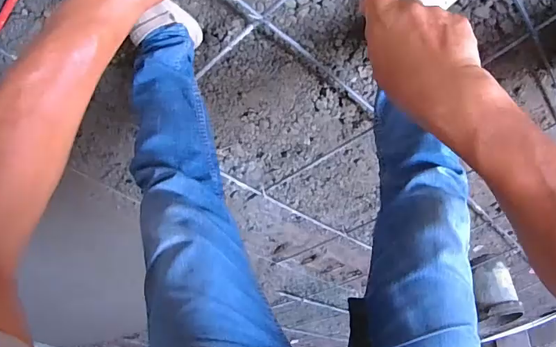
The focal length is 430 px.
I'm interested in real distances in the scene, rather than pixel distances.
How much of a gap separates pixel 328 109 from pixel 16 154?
2.747ft

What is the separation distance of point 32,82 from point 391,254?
0.451 metres

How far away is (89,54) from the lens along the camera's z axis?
0.892ft

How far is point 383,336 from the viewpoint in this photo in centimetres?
47.0

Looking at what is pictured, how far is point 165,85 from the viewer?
68.5 cm

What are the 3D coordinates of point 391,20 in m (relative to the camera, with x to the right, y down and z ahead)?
(0.085, -0.115, 0.301)

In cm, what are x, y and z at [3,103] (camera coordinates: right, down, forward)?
(-17.8, -4.0, 23.1)

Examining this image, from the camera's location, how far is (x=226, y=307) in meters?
0.506

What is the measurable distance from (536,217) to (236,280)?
1.247 ft

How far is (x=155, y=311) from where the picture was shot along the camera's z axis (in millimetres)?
523

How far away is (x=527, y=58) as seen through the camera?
883 mm

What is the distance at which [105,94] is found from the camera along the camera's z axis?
877 millimetres

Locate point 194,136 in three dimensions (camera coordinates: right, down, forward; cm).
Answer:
(-13.0, -5.7, 65.4)

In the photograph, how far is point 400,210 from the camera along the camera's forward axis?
54.6 cm

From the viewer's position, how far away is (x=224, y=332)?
1.594ft
